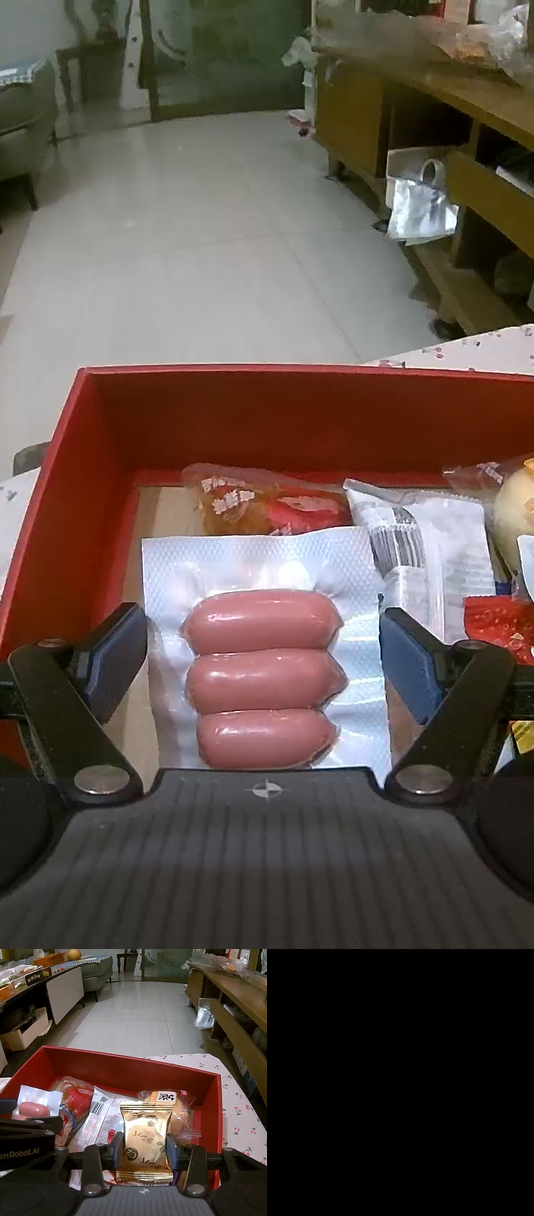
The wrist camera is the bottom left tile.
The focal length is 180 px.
Estimate the camera's range to the pale tiled floor near [142, 1015]. [mm] Approx. 1224 millimetres.
From the camera, how far is the gold snack packet near [146, 1139] (mm)? Approx. 139 millimetres.
What's the range from the camera to point [196, 1168] (mm)? Approx. 67 millimetres.
Where along the depth axis is the red box near [118, 1071], counting from the camera (mm)? Approx. 256 millimetres.
How far off is point [143, 1164] from whoever took this picture (mm)? Approx. 129 millimetres.
How far is the gold snack packet near [146, 1139] away from the red box near [118, 1071] (mm)? Approx. 136 millimetres.
For this image, determine the depth of point [100, 980]. [mm] Approx. 1406 millimetres.
